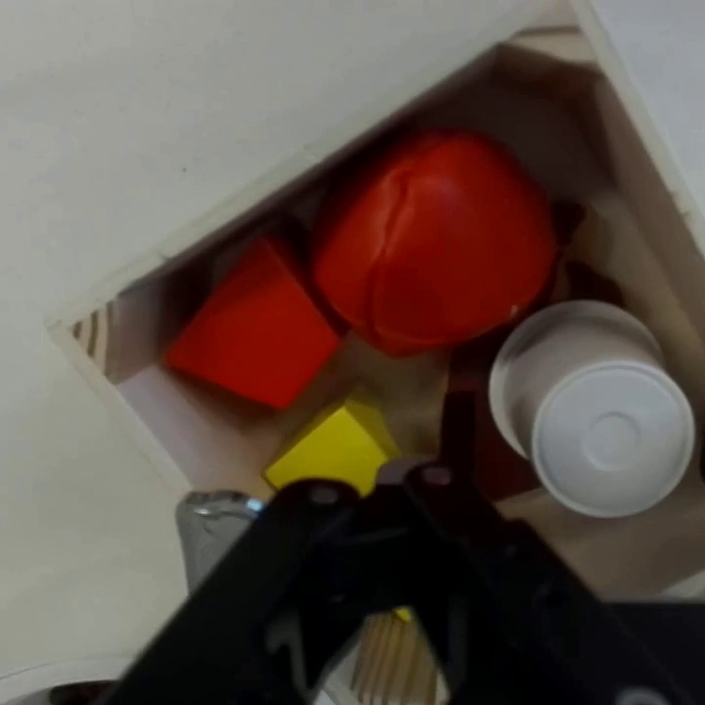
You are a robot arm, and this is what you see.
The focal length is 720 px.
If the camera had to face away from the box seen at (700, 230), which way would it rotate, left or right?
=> left
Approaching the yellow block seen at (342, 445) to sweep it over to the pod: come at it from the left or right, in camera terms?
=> left
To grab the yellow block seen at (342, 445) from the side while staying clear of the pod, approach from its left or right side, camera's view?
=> left
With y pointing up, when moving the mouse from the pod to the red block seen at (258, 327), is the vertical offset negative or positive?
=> positive
